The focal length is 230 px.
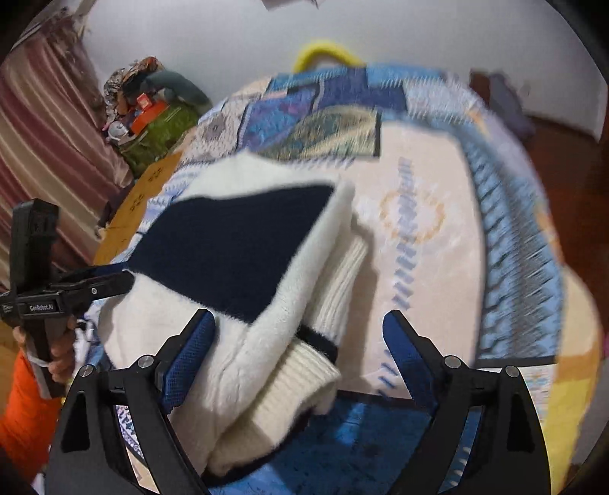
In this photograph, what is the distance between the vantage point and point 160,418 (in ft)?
0.140

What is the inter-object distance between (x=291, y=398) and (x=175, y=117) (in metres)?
1.762

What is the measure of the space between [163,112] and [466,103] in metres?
1.652

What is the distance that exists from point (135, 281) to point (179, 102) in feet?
5.586

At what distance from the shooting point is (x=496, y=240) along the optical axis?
5.30 inches

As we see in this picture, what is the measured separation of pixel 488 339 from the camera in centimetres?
12.1

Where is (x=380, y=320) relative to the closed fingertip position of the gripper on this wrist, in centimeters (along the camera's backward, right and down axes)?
(-3.2, 6.0, 1.3)

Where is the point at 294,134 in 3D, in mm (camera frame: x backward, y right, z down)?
(-321, -4, -176)

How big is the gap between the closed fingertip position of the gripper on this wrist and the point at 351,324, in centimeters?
5.7

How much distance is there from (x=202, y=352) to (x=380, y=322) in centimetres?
12.4

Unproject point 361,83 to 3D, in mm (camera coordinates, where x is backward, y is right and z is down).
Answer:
(-437, 152, -400)

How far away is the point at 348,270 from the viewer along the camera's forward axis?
0.445 ft

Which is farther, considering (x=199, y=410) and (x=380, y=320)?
(x=380, y=320)

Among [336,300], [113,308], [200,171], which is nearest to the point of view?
[336,300]

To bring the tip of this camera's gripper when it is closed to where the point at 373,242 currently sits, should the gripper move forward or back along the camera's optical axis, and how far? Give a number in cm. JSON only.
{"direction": "forward", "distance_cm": 4.9}

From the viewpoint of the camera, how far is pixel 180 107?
129.4 centimetres

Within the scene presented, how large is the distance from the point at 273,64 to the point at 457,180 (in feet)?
4.689

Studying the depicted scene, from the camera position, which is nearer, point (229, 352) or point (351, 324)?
point (229, 352)

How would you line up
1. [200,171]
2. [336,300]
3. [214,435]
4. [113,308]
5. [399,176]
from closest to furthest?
[214,435] → [336,300] → [113,308] → [399,176] → [200,171]

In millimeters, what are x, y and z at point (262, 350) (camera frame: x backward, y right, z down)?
(-93, -15, 41)

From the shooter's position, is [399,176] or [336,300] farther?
[399,176]

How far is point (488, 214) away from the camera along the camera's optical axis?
0.144m

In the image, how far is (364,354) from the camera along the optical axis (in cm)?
15.2

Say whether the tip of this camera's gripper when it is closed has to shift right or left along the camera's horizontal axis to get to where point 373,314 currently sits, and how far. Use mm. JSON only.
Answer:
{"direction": "right", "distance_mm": 55}

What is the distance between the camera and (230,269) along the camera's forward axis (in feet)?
0.425

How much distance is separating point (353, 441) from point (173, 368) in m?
0.125

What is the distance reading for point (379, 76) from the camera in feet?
1.385
